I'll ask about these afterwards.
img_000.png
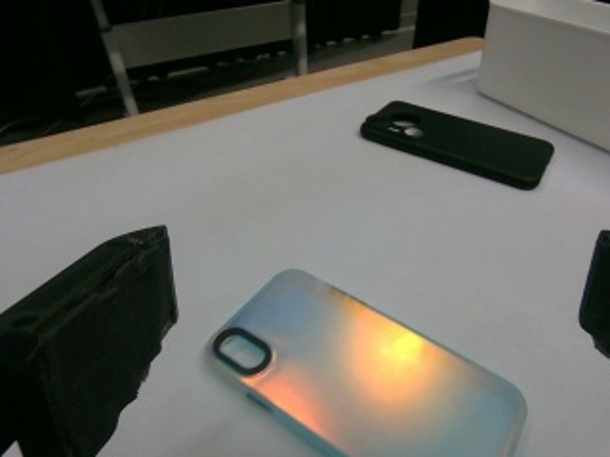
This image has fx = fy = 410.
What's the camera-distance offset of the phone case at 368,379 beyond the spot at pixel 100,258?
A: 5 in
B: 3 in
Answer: A
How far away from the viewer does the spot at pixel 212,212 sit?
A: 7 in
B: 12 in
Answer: B
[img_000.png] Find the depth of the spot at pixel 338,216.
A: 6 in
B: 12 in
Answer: B
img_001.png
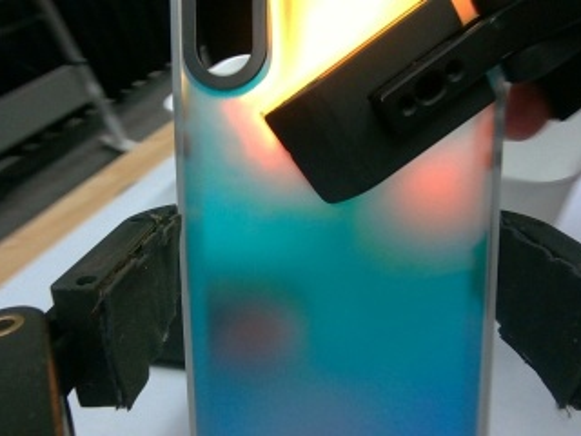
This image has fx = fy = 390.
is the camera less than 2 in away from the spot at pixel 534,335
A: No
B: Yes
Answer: A
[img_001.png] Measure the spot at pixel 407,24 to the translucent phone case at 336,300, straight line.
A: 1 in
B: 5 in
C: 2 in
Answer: C
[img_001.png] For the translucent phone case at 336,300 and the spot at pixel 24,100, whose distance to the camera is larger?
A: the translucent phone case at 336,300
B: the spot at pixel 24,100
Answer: B
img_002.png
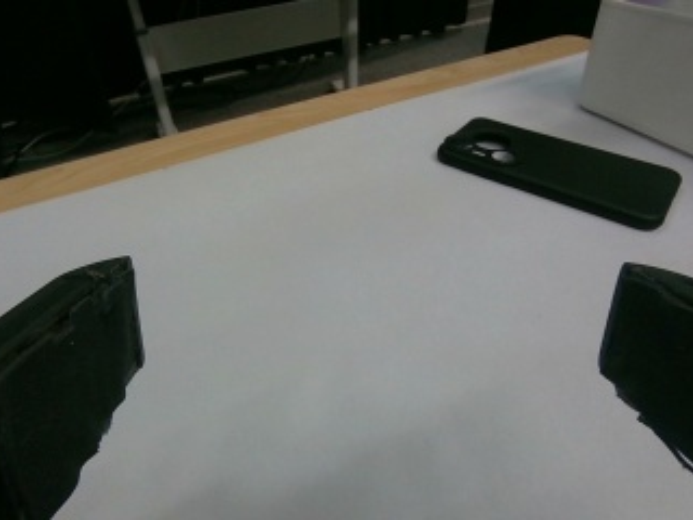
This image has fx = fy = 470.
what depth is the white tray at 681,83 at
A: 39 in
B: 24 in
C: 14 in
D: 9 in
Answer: C
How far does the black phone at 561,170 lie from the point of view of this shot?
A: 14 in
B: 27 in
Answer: A
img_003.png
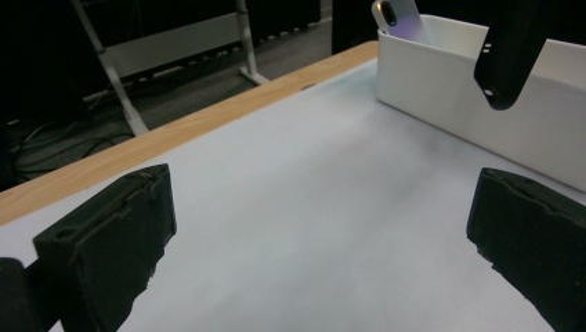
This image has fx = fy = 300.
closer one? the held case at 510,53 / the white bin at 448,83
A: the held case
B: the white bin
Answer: A
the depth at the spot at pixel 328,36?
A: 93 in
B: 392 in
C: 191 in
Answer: A
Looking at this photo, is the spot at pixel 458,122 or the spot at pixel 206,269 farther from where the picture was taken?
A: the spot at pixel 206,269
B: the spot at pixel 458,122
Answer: B
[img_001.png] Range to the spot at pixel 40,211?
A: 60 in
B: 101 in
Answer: A
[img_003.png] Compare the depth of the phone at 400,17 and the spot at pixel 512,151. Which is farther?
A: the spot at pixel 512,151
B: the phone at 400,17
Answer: B
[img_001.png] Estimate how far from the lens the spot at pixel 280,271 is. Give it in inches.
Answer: 3 in
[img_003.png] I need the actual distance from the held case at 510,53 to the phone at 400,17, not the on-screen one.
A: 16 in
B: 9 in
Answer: B
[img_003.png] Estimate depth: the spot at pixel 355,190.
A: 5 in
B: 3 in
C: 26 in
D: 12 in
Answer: D
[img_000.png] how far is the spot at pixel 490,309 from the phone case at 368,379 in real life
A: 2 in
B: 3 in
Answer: B
